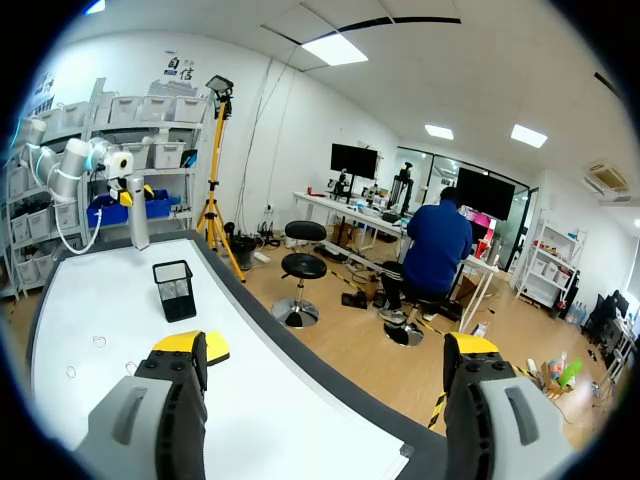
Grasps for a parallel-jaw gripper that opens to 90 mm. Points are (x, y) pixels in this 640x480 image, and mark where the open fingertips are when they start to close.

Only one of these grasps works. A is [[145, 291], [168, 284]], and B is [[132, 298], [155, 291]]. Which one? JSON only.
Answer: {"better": "A", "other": "finger_hits_object"}

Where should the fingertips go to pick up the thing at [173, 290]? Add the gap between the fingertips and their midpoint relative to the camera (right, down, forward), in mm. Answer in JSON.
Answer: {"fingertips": [[154, 295], [197, 290]], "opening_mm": 90, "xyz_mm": [-279, 90, 315]}

